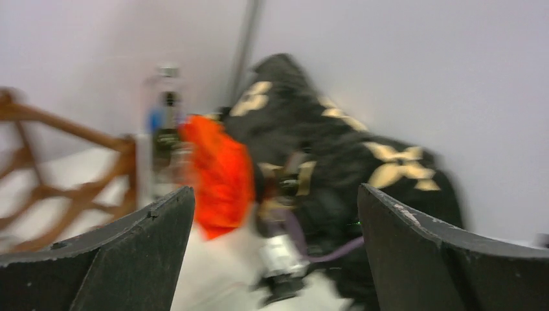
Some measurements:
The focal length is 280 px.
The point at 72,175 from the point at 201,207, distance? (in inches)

12.3 inches

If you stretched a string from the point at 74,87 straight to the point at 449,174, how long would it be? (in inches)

34.7 inches

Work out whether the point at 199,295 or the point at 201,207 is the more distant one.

the point at 201,207

